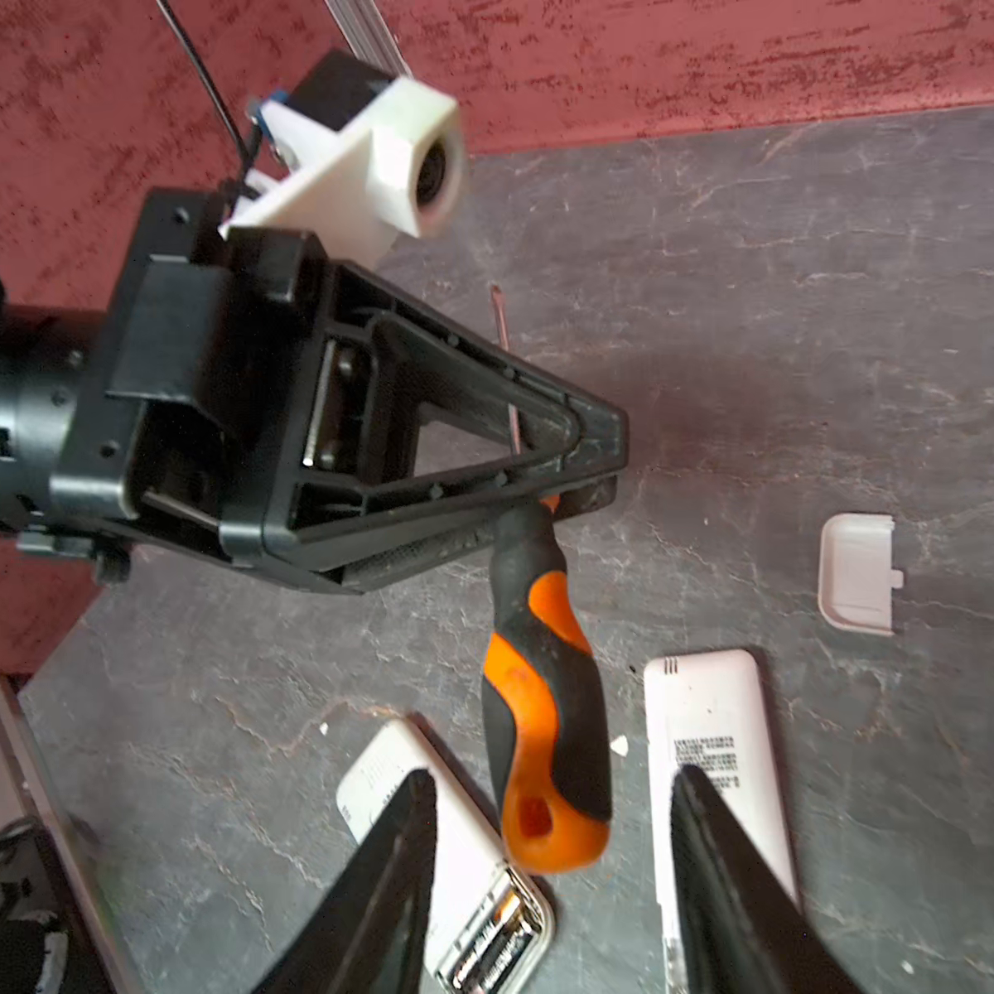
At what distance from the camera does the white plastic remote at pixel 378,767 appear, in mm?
305 millimetres
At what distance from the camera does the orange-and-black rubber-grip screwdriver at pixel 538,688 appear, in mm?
109 millimetres
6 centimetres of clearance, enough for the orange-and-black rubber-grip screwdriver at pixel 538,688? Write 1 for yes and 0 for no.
1
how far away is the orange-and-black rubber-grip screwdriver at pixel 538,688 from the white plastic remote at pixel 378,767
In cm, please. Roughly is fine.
24 centimetres
